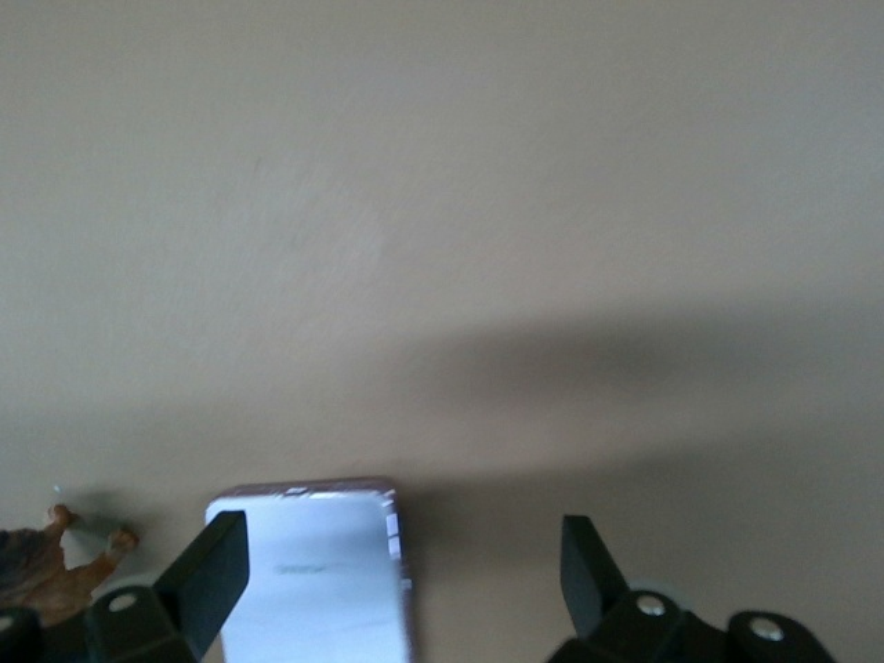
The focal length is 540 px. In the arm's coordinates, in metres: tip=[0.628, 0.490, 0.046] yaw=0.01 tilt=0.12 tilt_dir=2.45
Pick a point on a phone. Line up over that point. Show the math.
Phone: at (326, 597)
Going straight down, the gripper lands at: (428, 479)
Gap right in the image ~ -0.038 m
Gap up in the image ~ -0.042 m
Image right, in the arm's axes = (cos(yaw), sin(yaw)) = (cos(0.01), sin(0.01)) = (1.000, 0.010)
Image up, in the arm's axes = (-sin(yaw), cos(yaw)) = (-0.010, 1.000)
Move = gap right * image right + gap up * image up = -0.038 * (1.000, 0.010) + (-0.042) * (-0.010, 1.000) = (-0.038, -0.042) m
Target = tip + move = (0.628, 0.490) + (-0.038, -0.042) = (0.590, 0.448) m
Distance to move = sqrt((-0.038)**2 + (-0.042)**2) = 0.057 m
Lined up already (within 0.02 m)? 0.057 >= 0.02, so no
